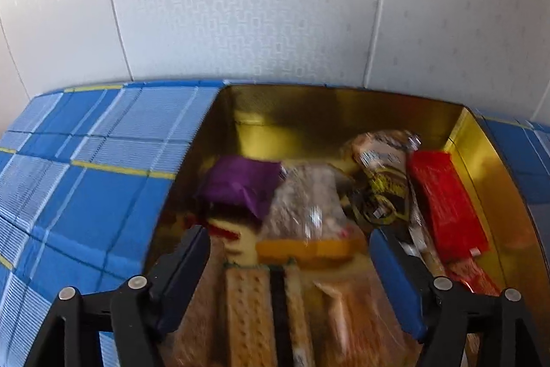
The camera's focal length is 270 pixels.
Which border of the frame, right or left, lies nearest the red packet at (459, 236)?
Answer:
right
Reading the image line by line, starting at the top like a page of text, which of the red packet at (459, 236) or the purple packet at (237, 180) comes later?
Answer:
the red packet
To bring the purple packet at (237, 180) into the middle of the view after focusing on the red packet at (459, 236), should I tell the operator to pan left or right?
Answer:
left
